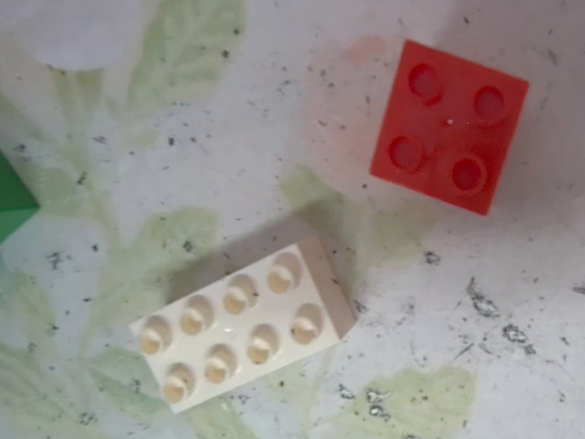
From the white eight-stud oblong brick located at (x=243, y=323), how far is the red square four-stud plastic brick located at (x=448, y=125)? 88 millimeters
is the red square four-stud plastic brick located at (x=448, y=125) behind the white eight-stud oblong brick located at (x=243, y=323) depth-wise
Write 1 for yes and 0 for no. 0
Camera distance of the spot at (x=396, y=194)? 162 millimeters
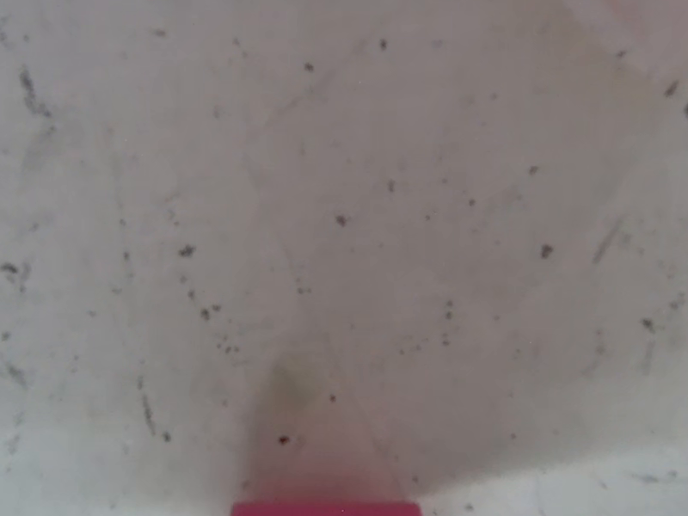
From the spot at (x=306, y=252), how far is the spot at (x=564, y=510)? 71 millimeters
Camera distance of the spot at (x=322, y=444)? 105 millimeters
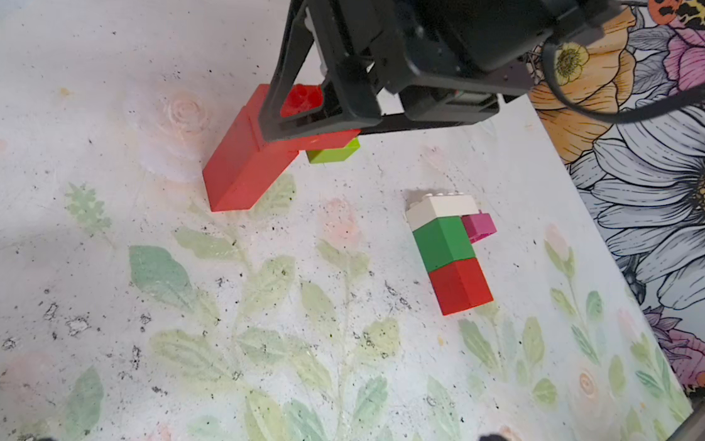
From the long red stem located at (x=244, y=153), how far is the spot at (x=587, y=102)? 661 millimeters
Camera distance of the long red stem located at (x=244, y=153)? 254 millimeters
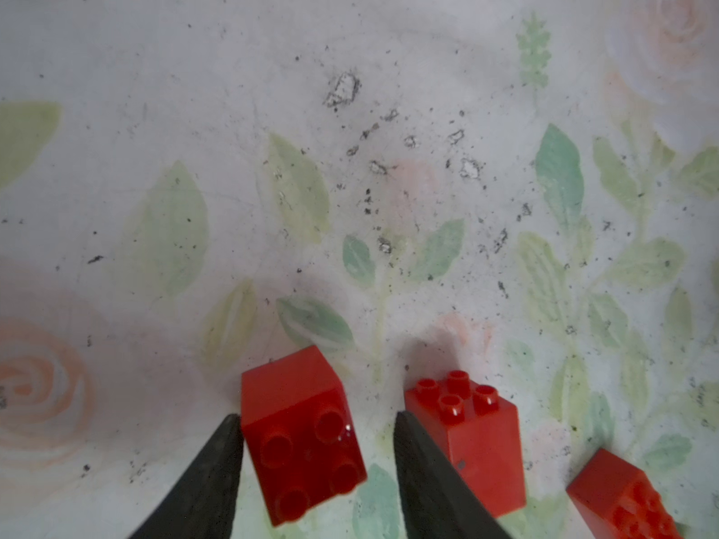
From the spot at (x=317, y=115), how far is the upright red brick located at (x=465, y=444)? 134 millimeters
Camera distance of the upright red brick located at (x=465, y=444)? 120 millimeters
